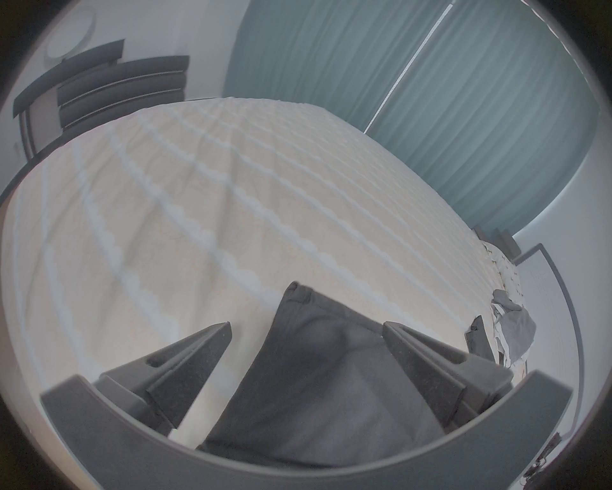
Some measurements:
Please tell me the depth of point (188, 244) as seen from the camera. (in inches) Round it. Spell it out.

six inches

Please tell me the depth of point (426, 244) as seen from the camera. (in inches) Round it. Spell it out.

fourteen inches

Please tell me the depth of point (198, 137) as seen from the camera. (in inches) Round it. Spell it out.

ten inches

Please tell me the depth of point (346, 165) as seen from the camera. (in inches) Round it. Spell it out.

sixteen inches

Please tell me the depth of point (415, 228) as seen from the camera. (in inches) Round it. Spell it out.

fourteen inches

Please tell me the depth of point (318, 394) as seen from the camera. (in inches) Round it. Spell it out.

four inches

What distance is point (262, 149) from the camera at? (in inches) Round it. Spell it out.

eleven inches

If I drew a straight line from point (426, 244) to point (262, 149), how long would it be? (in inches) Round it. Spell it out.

seventeen inches

